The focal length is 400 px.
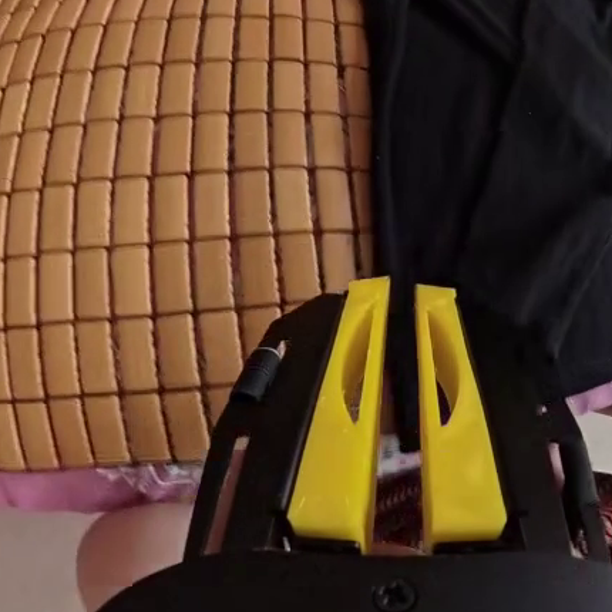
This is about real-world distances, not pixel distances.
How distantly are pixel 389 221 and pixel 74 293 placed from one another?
0.19 metres

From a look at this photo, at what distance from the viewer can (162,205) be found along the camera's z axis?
0.735 ft

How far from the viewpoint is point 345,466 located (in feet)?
0.24

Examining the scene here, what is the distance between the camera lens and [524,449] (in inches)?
2.64

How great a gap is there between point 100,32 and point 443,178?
263 millimetres

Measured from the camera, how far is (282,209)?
228mm

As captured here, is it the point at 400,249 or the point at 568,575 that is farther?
the point at 400,249

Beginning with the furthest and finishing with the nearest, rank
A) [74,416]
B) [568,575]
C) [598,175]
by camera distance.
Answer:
[598,175] → [74,416] → [568,575]

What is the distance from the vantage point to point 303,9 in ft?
0.81

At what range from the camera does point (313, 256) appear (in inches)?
8.94

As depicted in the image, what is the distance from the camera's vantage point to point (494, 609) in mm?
42

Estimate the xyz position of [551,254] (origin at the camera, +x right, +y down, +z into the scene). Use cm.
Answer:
(17.1, -3.6, 24.3)

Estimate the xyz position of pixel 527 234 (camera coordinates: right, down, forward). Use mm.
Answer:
(150, -49, 242)

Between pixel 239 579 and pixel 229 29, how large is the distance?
0.29m

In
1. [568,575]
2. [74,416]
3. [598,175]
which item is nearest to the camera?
[568,575]

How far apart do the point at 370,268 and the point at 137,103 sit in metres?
0.18

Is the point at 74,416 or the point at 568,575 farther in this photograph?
the point at 74,416

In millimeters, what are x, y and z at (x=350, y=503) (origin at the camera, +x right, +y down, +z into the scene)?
(6, 35, 66)

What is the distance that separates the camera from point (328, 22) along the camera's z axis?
24.7 centimetres

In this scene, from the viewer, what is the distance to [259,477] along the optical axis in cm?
7.3

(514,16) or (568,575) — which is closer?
(568,575)

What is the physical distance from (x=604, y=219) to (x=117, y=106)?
36.4 centimetres

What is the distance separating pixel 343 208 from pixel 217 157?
3.22 inches
